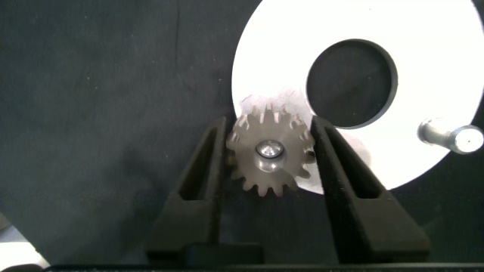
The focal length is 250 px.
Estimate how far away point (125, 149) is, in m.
0.17
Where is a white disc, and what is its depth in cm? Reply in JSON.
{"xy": [424, 32], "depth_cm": 12.7}
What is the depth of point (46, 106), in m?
0.17
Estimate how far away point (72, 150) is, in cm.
17.7
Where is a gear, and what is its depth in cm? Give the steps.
Pixel: (271, 143)
Edges: (270, 108), (270, 187)
Span in pixels = 187 − 108 = 79 px
Real span ≈ 3.6 cm
Depth = focal length × real span / span in pixels = 250 × 3.6 / 79 = 11.4 cm
